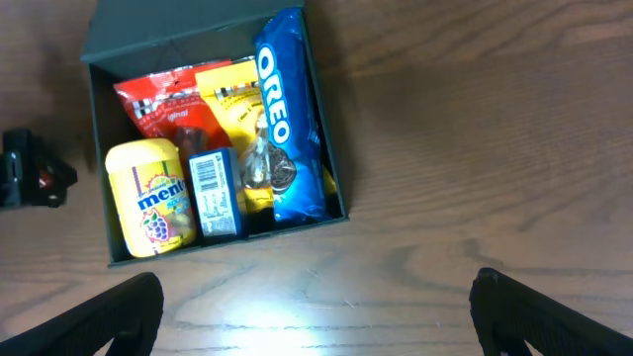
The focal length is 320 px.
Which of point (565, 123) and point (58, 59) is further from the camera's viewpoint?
point (58, 59)

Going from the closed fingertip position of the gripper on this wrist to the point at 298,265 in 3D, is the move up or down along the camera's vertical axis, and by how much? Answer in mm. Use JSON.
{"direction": "down", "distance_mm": 54}

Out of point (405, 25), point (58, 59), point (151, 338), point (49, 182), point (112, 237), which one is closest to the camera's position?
point (151, 338)

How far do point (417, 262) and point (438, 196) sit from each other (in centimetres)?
6.8

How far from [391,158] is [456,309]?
15.6 centimetres

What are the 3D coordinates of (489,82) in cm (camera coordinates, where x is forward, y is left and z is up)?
(32.1, -17.7, 9.5)

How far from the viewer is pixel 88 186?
1.144 ft

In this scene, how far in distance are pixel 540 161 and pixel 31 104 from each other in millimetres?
552

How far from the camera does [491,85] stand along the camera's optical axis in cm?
32.0

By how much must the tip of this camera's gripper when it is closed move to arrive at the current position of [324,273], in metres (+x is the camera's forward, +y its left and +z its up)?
(0.222, -0.011, -0.061)

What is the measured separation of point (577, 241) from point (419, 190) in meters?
0.151

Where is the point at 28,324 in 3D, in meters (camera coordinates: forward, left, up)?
(0.338, 0.303, -0.157)

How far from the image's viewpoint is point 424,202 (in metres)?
0.315

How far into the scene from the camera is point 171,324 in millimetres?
325

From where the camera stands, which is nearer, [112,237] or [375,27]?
[112,237]

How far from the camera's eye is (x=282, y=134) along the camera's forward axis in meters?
0.248

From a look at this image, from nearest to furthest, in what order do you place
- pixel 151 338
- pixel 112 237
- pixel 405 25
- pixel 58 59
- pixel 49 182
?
pixel 151 338
pixel 112 237
pixel 49 182
pixel 405 25
pixel 58 59

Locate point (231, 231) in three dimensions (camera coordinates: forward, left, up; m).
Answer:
(0.257, 0.065, -0.044)

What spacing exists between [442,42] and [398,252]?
22.0cm

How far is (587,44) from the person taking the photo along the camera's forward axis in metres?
0.316

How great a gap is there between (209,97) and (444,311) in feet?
0.988

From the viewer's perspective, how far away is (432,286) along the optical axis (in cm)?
30.6

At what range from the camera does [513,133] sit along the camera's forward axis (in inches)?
12.34

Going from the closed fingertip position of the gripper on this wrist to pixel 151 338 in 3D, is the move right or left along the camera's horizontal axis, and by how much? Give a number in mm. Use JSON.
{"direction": "left", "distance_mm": 46}

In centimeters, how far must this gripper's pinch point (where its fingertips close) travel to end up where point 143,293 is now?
4.7

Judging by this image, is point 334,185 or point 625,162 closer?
point 334,185

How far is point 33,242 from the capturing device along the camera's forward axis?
13.68 inches
